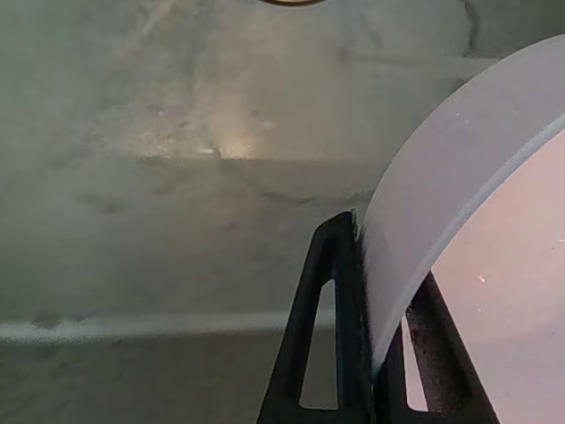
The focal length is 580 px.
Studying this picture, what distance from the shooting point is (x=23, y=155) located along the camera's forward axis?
33.8 cm

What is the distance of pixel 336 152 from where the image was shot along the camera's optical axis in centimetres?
39.4

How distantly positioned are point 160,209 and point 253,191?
2.41 inches

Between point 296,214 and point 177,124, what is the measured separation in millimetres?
101

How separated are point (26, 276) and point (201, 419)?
0.461 feet

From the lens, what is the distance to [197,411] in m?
0.35

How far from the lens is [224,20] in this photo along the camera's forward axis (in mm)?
341

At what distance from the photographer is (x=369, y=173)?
40.7 cm

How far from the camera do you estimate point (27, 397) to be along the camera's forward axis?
33.8cm

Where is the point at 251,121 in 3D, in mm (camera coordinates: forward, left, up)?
(368, 19, 56)

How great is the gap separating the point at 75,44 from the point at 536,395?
28.3cm

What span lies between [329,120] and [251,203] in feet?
0.25

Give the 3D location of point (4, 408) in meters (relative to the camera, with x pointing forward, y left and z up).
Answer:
(0.329, 0.161, -0.114)

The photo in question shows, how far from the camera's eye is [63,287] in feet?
1.22

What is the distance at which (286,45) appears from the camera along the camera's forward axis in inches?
14.08

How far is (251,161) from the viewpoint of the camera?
37.7cm

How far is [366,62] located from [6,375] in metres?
0.30

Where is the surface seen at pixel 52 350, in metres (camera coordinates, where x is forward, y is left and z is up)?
(0.371, 0.148, -0.090)
